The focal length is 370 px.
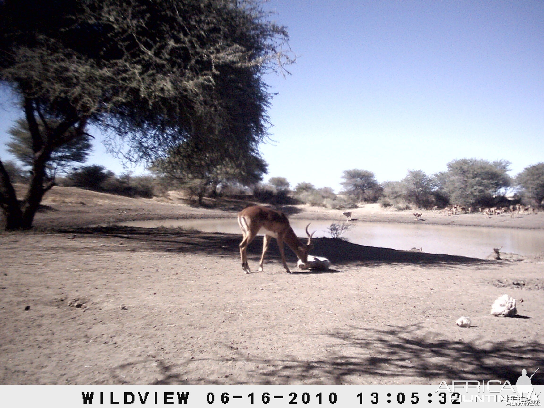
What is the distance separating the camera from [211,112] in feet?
35.9

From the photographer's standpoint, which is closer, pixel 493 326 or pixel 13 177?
pixel 493 326

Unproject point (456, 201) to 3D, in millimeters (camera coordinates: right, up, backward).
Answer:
(19414, 286, -38969)

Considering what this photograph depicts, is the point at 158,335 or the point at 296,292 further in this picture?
the point at 296,292

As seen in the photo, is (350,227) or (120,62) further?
(350,227)

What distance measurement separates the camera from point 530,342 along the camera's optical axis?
192 inches

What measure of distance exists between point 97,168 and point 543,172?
38.9 m

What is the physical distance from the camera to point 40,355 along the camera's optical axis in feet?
12.2

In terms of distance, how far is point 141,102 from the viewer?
1112 centimetres

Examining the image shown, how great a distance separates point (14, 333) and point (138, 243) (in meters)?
7.57

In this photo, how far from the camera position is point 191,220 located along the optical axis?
25.5m

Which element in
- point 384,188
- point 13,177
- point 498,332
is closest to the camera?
point 498,332

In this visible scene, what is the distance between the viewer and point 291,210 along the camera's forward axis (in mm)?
33969

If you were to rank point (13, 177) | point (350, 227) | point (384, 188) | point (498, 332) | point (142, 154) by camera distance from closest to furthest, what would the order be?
point (498, 332)
point (142, 154)
point (13, 177)
point (350, 227)
point (384, 188)

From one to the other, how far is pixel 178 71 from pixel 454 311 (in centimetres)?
916

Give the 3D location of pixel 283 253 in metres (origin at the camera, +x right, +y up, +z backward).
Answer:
(0.29, -1.26, -9.48)

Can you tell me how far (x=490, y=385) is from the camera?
3598mm

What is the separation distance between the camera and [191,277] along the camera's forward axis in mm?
7750

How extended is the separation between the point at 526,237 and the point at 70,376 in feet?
86.7

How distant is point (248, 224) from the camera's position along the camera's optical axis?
896cm

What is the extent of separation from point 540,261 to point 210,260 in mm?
12573

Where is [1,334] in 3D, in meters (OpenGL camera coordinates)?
(-3.05, -1.47, -4.16)

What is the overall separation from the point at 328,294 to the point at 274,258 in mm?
4351
